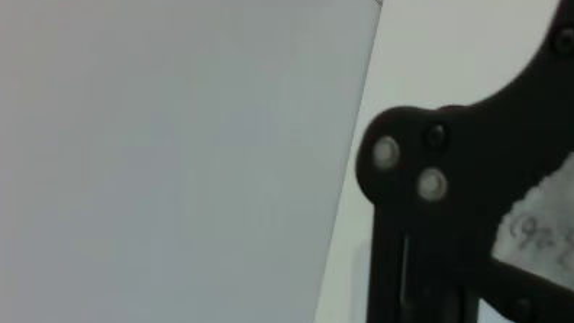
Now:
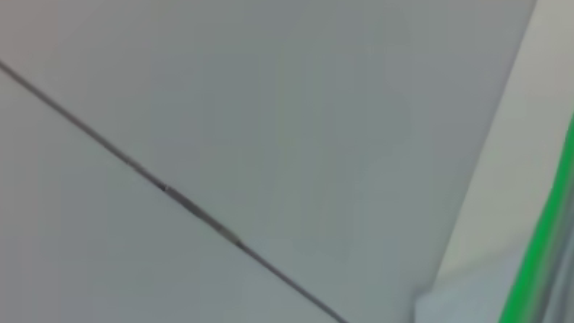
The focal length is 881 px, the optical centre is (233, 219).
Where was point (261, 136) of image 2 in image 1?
[75, 307]
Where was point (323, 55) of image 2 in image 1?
[139, 202]
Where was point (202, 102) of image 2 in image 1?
out of view
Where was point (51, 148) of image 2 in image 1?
out of view
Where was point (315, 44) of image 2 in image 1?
[128, 190]
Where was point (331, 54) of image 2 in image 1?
[148, 199]
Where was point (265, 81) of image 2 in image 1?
[75, 242]
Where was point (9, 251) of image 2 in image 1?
out of view
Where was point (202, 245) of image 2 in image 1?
out of view
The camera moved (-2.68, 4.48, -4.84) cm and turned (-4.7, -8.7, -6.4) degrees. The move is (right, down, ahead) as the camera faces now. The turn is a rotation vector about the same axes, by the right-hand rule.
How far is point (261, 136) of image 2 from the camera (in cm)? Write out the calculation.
Same point in image 1: (75, 307)
Lens distortion: small
Corrected for the turn = (75, 307) rotated by (4.7, 8.7, 6.4) degrees = (206, 223)
Shift in y = 223 - 136 = 87 px
Pixels from centre = 223 - 219 = 4 px
Depth = (focal length × move down - pixels from centre × move ahead) / shift = (881 × 4.48 - 4 × (-4.84)) / 87 = (3946.88 - (-19.36)) / 87 = 3966.24 / 87 = 45.6 cm
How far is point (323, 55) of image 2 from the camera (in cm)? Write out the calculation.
Same point in image 1: (139, 202)
Lens distortion: small
Corrected for the turn = (139, 202) rotated by (4.7, 8.7, 6.4) degrees = (279, 127)
Shift in y = 127 - 55 = 72 px
Pixels from centre = 127 - 219 = -92 px
Depth = (focal length × move down - pixels from centre × move ahead) / shift = (881 × 4.48 - (-92) × (-4.84)) / 72 = (3946.88 - 445.28) / 72 = 3501.6 / 72 = 48.6 cm
